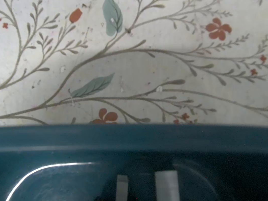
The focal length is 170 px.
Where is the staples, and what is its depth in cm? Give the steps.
Pixel: (168, 198)
Endpoints: (156, 199), (179, 196)
Size in the image = sqrt((179 - 156)^2 + (199 - 196)^2) = 23 px
Physical size ≈ 1.3 cm
Distance from the camera = focal length * physical size / size in the image = 170 * 1.3 / 23 = 9.6 cm
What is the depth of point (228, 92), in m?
0.104
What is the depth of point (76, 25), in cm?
11.2
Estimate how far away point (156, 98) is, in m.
0.106
